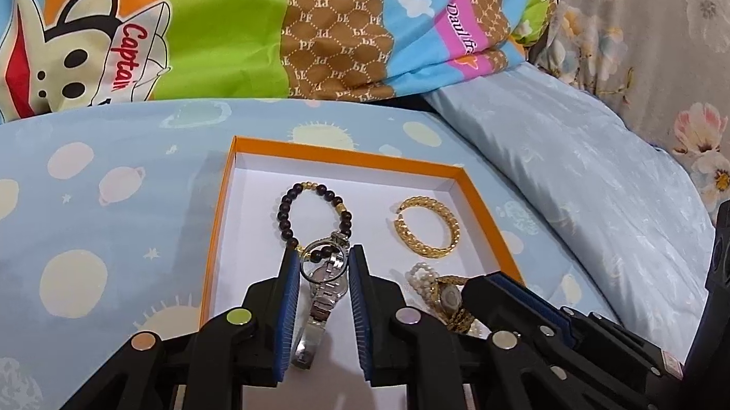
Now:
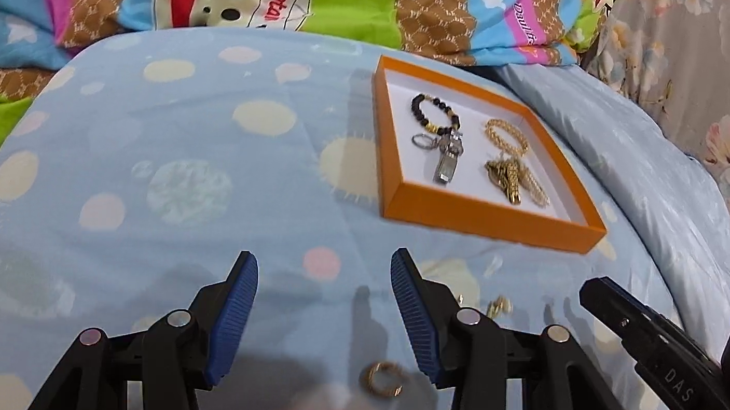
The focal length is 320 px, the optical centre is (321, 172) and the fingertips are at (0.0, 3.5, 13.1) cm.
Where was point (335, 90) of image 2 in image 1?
[169, 210]
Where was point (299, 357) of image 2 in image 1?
out of view
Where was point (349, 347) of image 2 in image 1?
out of view
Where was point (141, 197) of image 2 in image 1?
out of view
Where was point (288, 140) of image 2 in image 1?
[93, 324]
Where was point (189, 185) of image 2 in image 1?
[9, 393]
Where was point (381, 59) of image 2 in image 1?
[235, 142]
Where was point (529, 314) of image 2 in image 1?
out of view
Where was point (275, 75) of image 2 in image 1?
[99, 194]
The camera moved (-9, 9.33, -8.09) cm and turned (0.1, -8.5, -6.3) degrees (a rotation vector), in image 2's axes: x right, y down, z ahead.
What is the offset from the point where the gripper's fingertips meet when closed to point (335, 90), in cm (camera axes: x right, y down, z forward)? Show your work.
In image 1: (169, 210)
Lens distortion: too large to triangulate
Depth ≈ 29.5 cm
Right of the camera = (x − centre x) × depth / focal length = (335 − 321) × 29.5 / 320 = 1.3 cm
Down from the camera = (y − centre y) × depth / focal length = (90 − 172) × 29.5 / 320 = -7.6 cm
From the fingertips = (right, down, depth) − fingertips = (1.3, -7.6, 29.5) − (0.0, 3.5, 13.1) = (1.3, -11.1, 16.4) cm
Is that point where the fingertips would close? no
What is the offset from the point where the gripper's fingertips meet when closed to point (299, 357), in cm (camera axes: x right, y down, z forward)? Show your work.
In image 1: out of view, so can't triangulate
Depth ≈ 12.1 cm
Right of the camera ≈ -1.0 cm
Down from the camera ≈ 8.0 cm
From the fingertips = (right, down, depth) − fingertips = (-1.0, 8.0, 12.1) − (0.0, 3.5, 13.1) = (-1.0, 4.5, -1.0) cm
Is that point where the fingertips would close? no
